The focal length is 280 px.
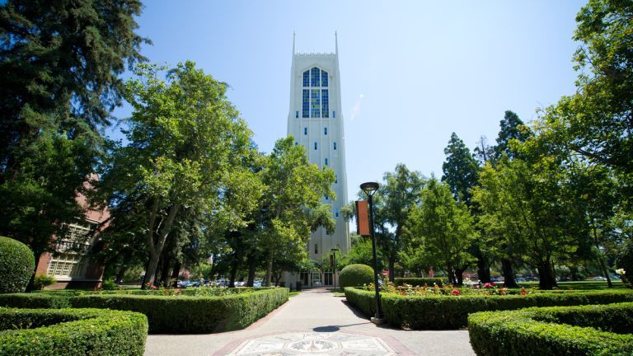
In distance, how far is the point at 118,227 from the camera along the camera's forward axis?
1828 centimetres

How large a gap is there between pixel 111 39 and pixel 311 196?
1912 cm

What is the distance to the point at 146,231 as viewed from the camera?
56.9 feet

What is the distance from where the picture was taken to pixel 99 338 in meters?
4.08

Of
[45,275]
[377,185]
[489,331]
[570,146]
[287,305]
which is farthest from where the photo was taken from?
[45,275]

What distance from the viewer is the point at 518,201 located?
18.5 m

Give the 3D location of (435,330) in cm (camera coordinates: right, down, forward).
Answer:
(363, 466, 848)

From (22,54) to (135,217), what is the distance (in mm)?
10993

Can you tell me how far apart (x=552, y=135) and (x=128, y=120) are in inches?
897

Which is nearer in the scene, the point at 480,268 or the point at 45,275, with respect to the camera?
the point at 45,275

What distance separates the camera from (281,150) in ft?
85.9

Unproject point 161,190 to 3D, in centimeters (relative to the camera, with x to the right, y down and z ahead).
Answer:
(-720, 59, 1291)

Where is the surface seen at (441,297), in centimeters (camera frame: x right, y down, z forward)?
(402, 386, 895)

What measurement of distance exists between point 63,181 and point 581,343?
21.2 metres

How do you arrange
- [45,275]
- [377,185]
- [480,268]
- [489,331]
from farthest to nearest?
[480,268] > [45,275] > [377,185] > [489,331]

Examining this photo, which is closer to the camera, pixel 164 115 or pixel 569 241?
pixel 164 115

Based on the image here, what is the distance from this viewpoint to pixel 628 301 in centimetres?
918

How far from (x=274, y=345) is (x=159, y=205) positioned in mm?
12202

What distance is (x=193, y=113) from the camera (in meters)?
15.1

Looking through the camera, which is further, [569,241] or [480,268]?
[480,268]

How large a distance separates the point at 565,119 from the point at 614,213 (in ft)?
17.6

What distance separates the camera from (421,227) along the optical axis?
77.3 ft

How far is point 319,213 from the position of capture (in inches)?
1371
